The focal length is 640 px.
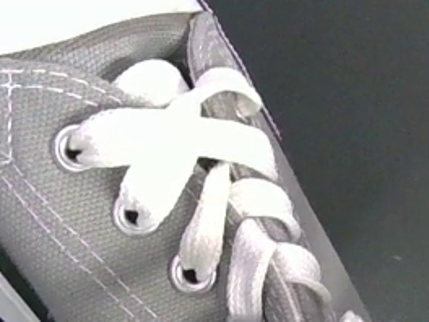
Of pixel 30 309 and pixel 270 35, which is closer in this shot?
pixel 30 309

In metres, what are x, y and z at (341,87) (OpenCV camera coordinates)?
(0.048, -0.028, 0.240)

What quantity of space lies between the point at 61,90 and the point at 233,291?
0.050 metres

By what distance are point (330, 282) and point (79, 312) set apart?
56 mm

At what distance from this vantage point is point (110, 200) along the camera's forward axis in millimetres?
131

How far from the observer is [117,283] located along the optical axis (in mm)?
127

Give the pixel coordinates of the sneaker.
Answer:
(84,248)

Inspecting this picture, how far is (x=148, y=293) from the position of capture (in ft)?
0.424

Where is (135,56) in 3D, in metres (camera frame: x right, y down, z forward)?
(-0.016, -0.022, 0.146)

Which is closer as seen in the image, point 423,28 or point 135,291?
point 135,291

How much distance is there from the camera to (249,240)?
12.6 centimetres

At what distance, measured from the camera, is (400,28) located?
270 mm

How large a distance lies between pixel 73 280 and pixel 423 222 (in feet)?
0.513

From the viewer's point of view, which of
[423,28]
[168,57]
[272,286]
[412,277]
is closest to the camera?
[272,286]

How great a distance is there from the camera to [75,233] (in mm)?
127

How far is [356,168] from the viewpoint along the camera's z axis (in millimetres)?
230

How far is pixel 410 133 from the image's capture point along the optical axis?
9.92 inches

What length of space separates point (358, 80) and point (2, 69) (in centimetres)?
15.0
